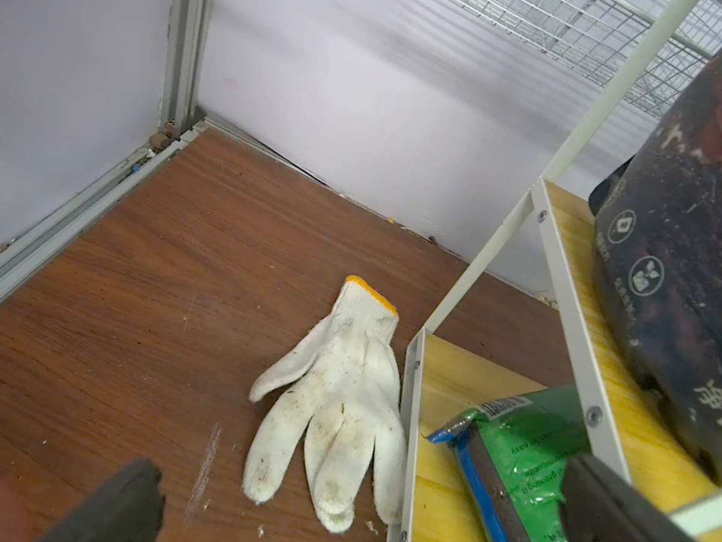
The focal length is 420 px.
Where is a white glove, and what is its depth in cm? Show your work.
Pixel: (343, 395)
Edges: (320, 519), (337, 298)
Apparent span = √((337 - 320)² + (519 - 298)²) = 222 px
True span ≈ 17.1 cm
Depth = focal length · true span / apparent span = 420 · 17.1 / 222 = 32.4 cm
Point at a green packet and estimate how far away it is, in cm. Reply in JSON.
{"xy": [514, 440], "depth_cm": 26.9}
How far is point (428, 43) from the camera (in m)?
0.46
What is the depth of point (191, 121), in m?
0.56
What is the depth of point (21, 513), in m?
0.23
